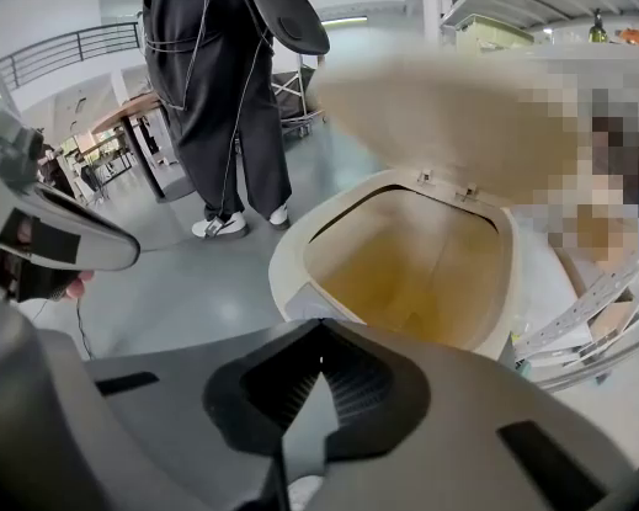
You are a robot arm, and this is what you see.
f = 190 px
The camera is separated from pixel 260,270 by 69.2 cm.
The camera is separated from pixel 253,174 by 63.6 cm.
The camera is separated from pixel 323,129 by 210.5 cm.
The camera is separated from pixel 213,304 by 61.1 cm.
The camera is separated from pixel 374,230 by 25.5 cm.
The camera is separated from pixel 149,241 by 89.1 cm.
